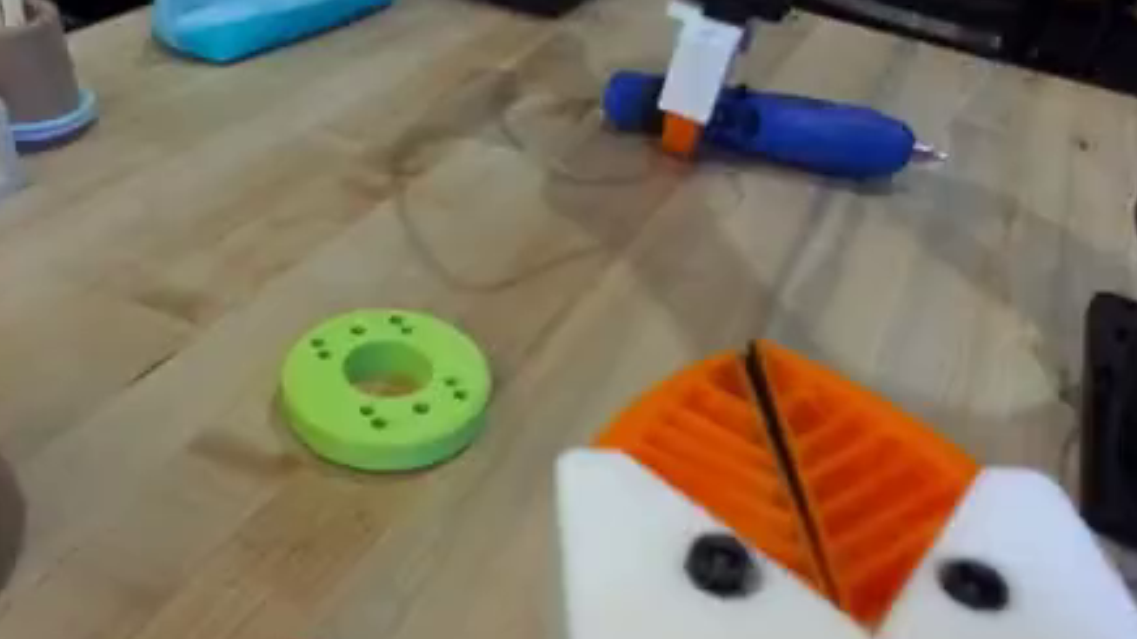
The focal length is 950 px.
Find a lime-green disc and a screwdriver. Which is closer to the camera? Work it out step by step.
Lime-green disc: at (387, 384), depth ≈ 41.9 cm
Screwdriver: at (843, 142), depth ≈ 60.1 cm
Compare the depths: 41.9 < 60.1
Closer to the camera: lime-green disc
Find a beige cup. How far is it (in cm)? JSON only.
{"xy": [14, 58], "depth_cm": 52.5}
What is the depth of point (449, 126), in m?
0.64
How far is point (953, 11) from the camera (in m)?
1.58
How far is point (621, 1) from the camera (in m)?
0.88
